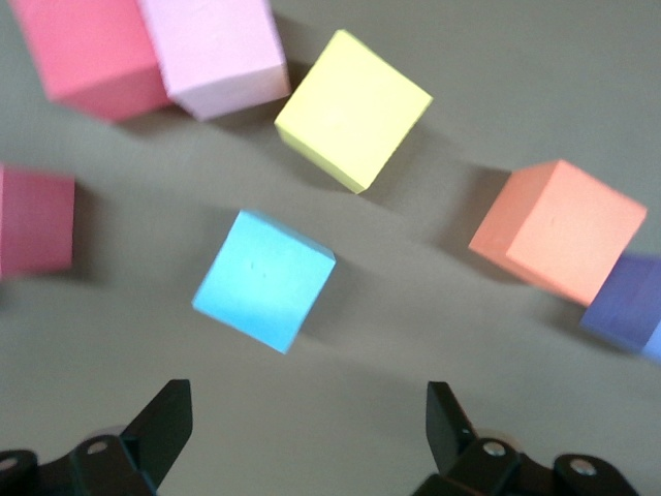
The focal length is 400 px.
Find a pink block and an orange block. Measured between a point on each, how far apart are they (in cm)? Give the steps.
Pink block: pixel (219, 49), depth ~ 20.9 cm
Orange block: pixel (556, 227), depth ~ 22.5 cm
Gap across the image ~ 20.8 cm
Depth gap = 22.5 - 20.9 = 1.6 cm
Distance = sqrt(gap across the image**2 + depth gap**2) = sqrt(20.8**2 + 1.6**2) = 20.9 cm
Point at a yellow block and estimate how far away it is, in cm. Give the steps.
Pixel: (352, 111)
Opposite edges: (304, 78), (397, 146)
Span in pixels = sqrt((397 - 304)**2 + (146 - 78)**2) = 115 px
Actual span ~ 6.1 cm
Distance from the camera = focal length * actual span / span in pixels = 400 * 6.1 / 115 = 21.2 cm
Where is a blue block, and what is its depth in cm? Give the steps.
Pixel: (270, 273)
Opposite edges: (217, 255), (311, 305)
Span in pixels = sqrt((311 - 217)**2 + (305 - 255)**2) = 106 px
Actual span ~ 5.9 cm
Distance from the camera = focal length * actual span / span in pixels = 400 * 5.9 / 106 = 22.3 cm
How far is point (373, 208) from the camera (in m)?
0.280
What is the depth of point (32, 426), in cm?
28.6
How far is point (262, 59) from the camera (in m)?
0.210
